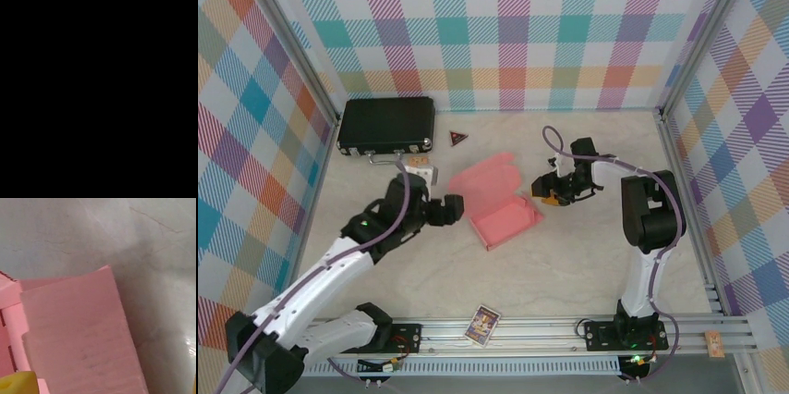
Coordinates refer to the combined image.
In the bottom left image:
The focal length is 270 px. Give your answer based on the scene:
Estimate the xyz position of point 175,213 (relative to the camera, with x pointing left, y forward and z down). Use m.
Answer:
(-0.030, 0.101, -0.032)

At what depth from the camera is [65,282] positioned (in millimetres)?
112

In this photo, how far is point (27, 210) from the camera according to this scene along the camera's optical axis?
18.8cm

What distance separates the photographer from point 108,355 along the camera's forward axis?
0.110m

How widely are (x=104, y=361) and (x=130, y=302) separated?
0.034 meters

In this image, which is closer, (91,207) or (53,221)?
(91,207)

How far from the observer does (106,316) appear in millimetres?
111

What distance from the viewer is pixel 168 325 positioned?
4.57 inches

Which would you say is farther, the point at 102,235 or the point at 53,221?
the point at 53,221

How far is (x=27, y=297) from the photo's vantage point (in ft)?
0.366

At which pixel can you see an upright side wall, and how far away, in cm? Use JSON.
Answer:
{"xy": [87, 358], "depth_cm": 11.0}

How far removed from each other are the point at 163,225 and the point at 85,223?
5.1 cm

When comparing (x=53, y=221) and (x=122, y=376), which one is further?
(x=53, y=221)

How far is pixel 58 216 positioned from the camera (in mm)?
161

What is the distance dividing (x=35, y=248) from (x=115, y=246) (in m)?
0.081

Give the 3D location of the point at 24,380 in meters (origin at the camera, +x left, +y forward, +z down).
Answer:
(0.023, 0.085, 0.026)

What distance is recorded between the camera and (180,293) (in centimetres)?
10.8

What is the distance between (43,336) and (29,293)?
0.062 feet
